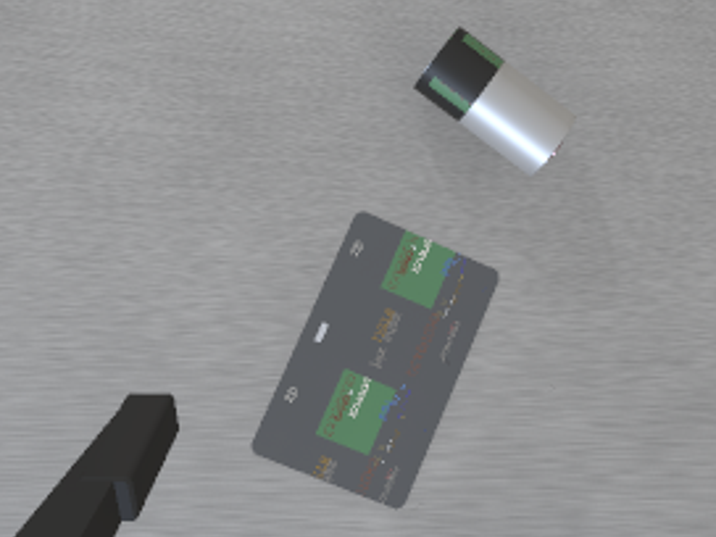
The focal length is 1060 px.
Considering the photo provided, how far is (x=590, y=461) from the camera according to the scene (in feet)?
1.202

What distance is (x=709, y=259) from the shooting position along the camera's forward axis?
37.2cm

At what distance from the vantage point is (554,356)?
0.367 meters

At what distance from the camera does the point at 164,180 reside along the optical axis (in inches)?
14.14

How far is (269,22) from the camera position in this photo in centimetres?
36.4

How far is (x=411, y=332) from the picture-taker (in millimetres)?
363

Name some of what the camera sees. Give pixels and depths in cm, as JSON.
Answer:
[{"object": "card", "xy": [377, 361], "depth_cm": 36.1}, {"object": "battery", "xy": [496, 101], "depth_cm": 34.2}]

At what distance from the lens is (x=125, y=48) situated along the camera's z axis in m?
0.360
